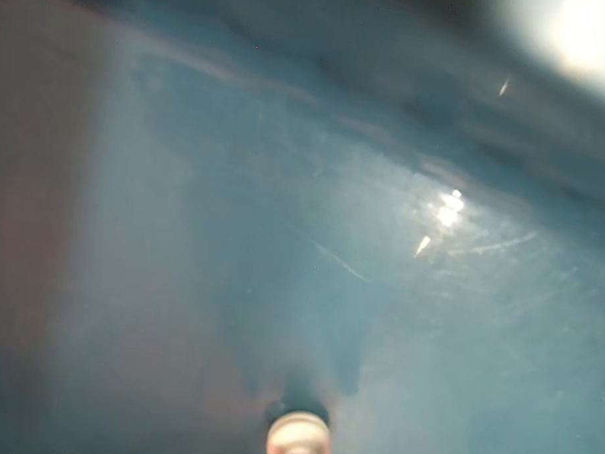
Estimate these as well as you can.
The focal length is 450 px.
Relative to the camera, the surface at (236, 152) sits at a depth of 3 in.
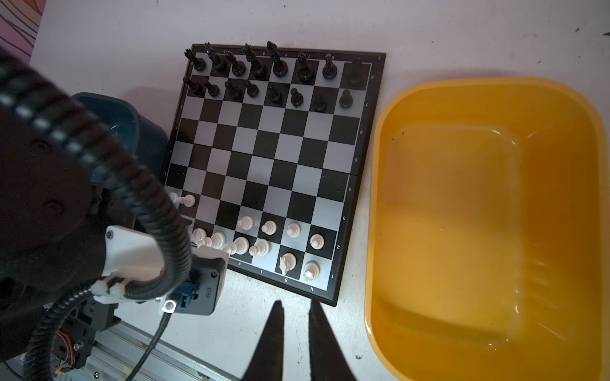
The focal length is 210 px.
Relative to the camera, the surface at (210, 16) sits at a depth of 14 in.
